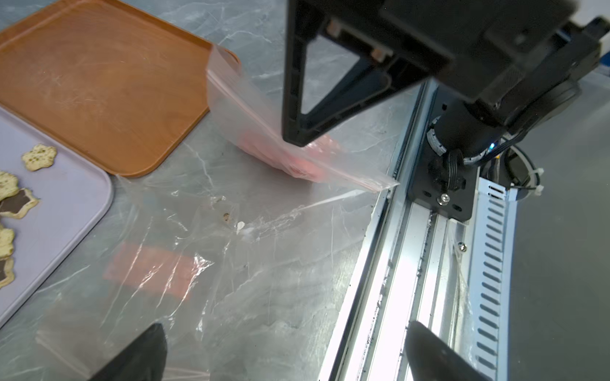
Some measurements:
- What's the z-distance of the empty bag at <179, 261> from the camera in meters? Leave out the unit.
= 0.225
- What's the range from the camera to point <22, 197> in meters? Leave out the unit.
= 0.221
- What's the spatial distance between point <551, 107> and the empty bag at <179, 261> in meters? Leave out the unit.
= 0.344
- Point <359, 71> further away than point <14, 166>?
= No.
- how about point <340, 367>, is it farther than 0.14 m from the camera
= Yes.
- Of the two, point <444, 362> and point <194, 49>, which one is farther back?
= point <194, 49>
